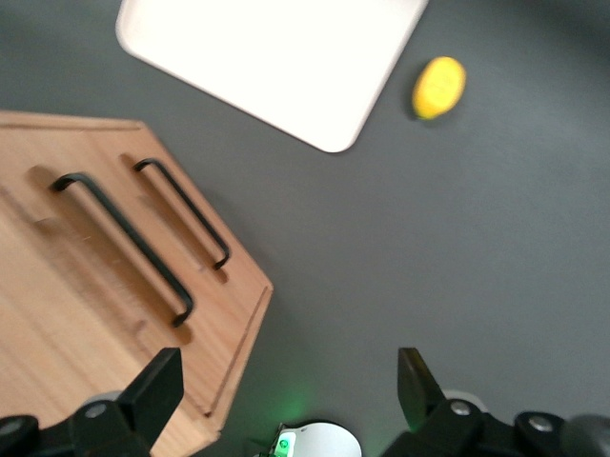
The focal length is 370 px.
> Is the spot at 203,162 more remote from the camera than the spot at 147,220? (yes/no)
Yes
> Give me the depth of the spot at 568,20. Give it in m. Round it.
About 0.50 metres
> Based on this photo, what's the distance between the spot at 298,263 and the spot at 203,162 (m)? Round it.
About 0.23 metres
